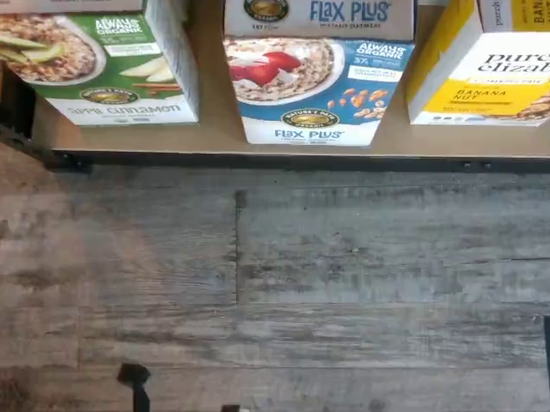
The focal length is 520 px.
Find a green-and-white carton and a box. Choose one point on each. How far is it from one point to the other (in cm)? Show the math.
Green-and-white carton: pixel (109, 69), depth: about 40.5 cm
Box: pixel (314, 79), depth: about 38.7 cm
Gap in the image plane: about 15.8 cm
Depth gap = 40.5 - 38.7 = 1.8 cm
Total distance = sqrt(gap in the image plane^2 + depth gap^2) = sqrt(15.8^2 + 1.8^2) = 15.9 cm
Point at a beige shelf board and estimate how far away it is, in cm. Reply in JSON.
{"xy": [218, 133], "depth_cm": 53.6}
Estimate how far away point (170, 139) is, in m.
0.54
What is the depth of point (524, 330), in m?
0.58
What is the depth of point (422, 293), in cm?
58.7
